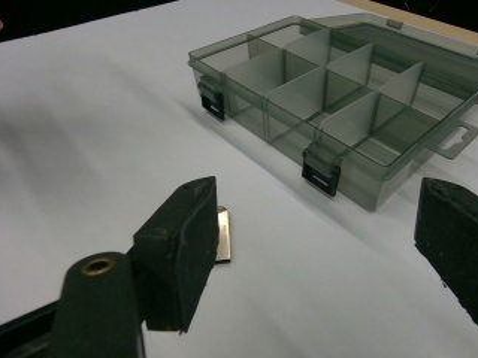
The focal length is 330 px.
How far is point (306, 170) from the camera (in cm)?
21.7
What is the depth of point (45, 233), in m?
0.19
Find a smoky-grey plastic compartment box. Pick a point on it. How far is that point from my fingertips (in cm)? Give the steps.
Where the fingertips would meet: at (314, 203), depth ≈ 11.2 cm
Smoky-grey plastic compartment box: at (351, 87), depth ≈ 24.4 cm
Ahead = object depth - fingertip depth = 24.4 - 11.2 = 13.2 cm
Right of the fingertips ≈ 3.9 cm
Down from the fingertips ≈ -7.8 cm
Total distance = sqrt(ahead^2 + right^2 + down^2) = sqrt(13.2^2 + 3.9^2 + (-7.8)^2) = 15.8 cm
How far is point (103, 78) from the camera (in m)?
0.32
